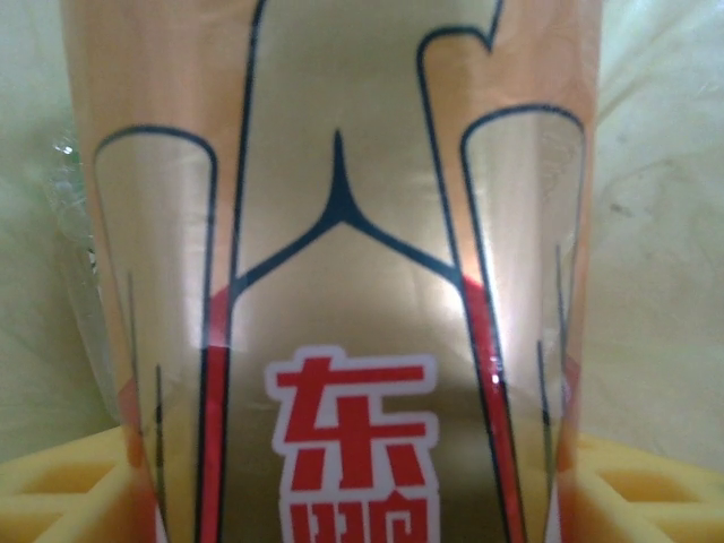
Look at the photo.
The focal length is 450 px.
Q: From where the camera is, is the spot at (658, 24) the more distant one compared to the gold-and-red-labelled plastic bottle at (339, 226)? True or false?
A: true
Q: Depth to the spot at (365, 410), please. No need to be exact.
A: 6 cm
Q: Work out which of the spot at (632, 94) and the spot at (431, 476) is closer to the camera.
A: the spot at (431, 476)
Q: Estimate the camera's range to the spot at (188, 317). No need to be exact.
A: 6 cm
Q: Depth of the spot at (247, 518) from the viewer? No need to be exact.
A: 6 cm
